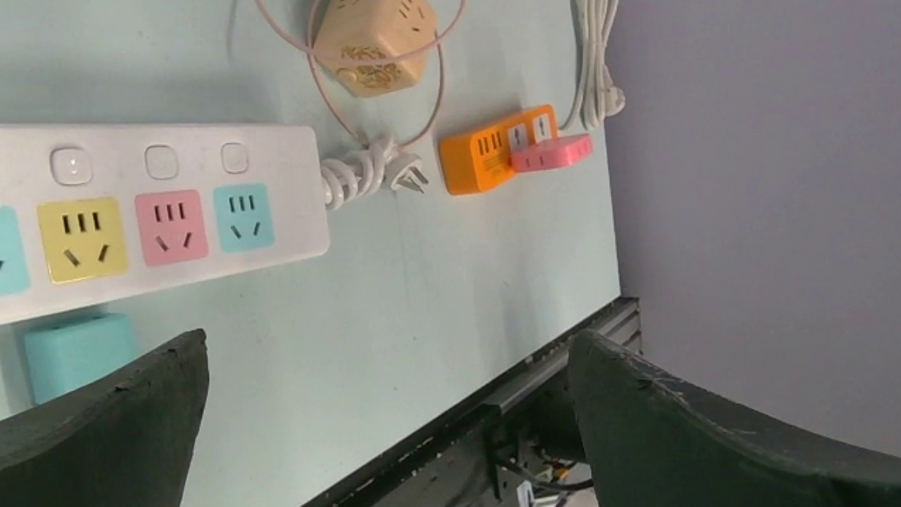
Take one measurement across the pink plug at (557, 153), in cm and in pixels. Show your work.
Physical size: about 7.3 cm
Endpoints: (511, 161), (592, 147)
Size in pixels = sqrt((592 - 511)^2 + (161 - 147)^2) = 82 px
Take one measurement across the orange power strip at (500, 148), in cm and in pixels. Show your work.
Physical size: about 4.9 cm
Endpoints: (492, 125), (510, 177)
Size in pixels = sqrt((510 - 492)^2 + (177 - 125)^2) = 55 px
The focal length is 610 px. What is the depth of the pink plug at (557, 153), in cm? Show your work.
Depth = focal length * physical size / size in pixels = 610 * 7.3 / 82 = 54.3 cm
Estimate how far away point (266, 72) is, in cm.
37.2
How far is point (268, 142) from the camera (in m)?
0.335
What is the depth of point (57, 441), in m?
0.081
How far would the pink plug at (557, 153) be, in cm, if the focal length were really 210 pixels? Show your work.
Depth = focal length * physical size / size in pixels = 210 * 7.3 / 82 = 18.7 cm
